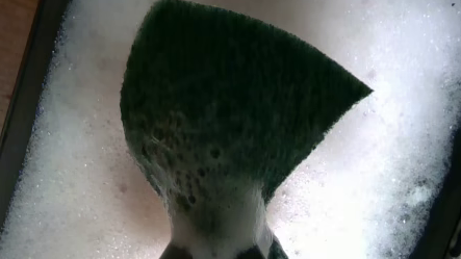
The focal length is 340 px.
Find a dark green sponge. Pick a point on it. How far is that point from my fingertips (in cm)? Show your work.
Where the fingertips would meet: pixel (209, 244), depth ~ 9.5 cm
Dark green sponge: pixel (236, 94), depth ~ 7.5 cm
Ahead = object depth - fingertip depth = 7.5 - 9.5 = -2.0 cm
Right of the fingertips ~ 0.6 cm
Down from the fingertips ~ -4.0 cm
Straight-line distance = sqrt(ahead**2 + right**2 + down**2) = sqrt((-2.0)**2 + 0.6**2 + (-4.0)**2) = 4.5 cm
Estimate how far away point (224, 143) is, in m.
0.075
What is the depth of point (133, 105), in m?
0.080
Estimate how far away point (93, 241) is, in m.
0.133
